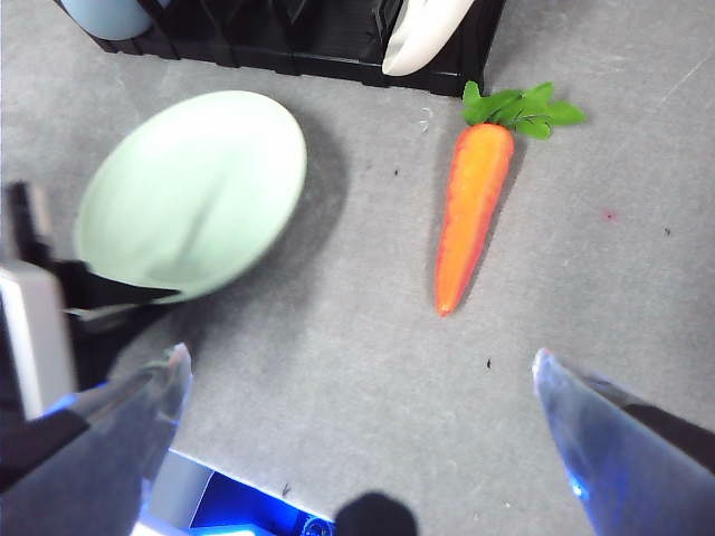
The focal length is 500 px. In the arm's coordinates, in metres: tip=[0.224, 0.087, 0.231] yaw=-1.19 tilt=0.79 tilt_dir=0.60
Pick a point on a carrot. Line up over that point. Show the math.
Carrot: pixel (485, 145)
Spot straight below the gripper: (434, 432)
Gap right in the picture ≈ 0.048 m
Gap up in the picture ≈ 0.185 m
Picture right, in the arm's axes = (cos(yaw), sin(yaw)) = (cos(-1.19), sin(-1.19)) = (0.372, -0.928)
Picture up, in the arm's axes = (-sin(yaw), cos(yaw)) = (0.928, 0.372)
Move = gap right × picture right + gap up × picture up = 0.048 × (0.372, -0.928) + 0.185 × (0.928, 0.372) = (0.190, 0.024) m
Goal = tip + move = (0.224, 0.087) + (0.190, 0.024) = (0.414, 0.111) m
Distance to move = √(0.190² + 0.024²) = 0.192 m
Already lined up (within 0.02 m)? 0.192 ≥ 0.02, so no
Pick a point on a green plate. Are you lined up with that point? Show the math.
Green plate: pixel (192, 198)
Spot straight below the gripper: (434, 432)
Gap right in the picture ≈ -0.192 m
Gap up in the picture ≈ 0.188 m
Picture right, in the arm's axes = (cos(yaw), sin(yaw)) = (cos(-1.19), sin(-1.19)) = (0.372, -0.928)
Picture up, in the arm's axes = (-sin(yaw), cos(yaw)) = (0.928, 0.372)
Move = gap right × picture right + gap up × picture up = -0.192 × (0.372, -0.928) + 0.188 × (0.928, 0.372) = (0.103, 0.248) m
Goal = tip + move = (0.224, 0.087) + (0.103, 0.248) = (0.327, 0.335) m
Distance to move = √(0.103² + 0.248²) = 0.269 m
Lined up (within 0.02 m)? 0.269 ≥ 0.02, so no
